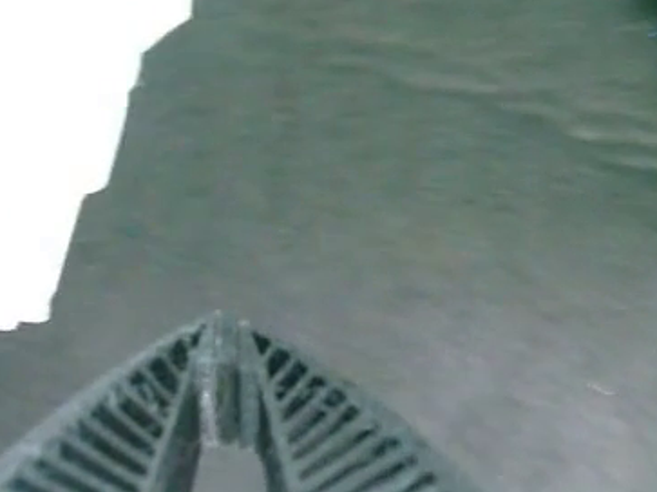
Give the depth of point (480, 122) relative to the camera. Answer in mm. Format: JSON
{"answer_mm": 231}
From the camera, how far is point (28, 44)? Answer in mm. Format: JSON
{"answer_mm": 220}
Where along the depth axis is point (236, 181), counting from the camera? Answer in mm. Format: JSON
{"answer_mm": 227}
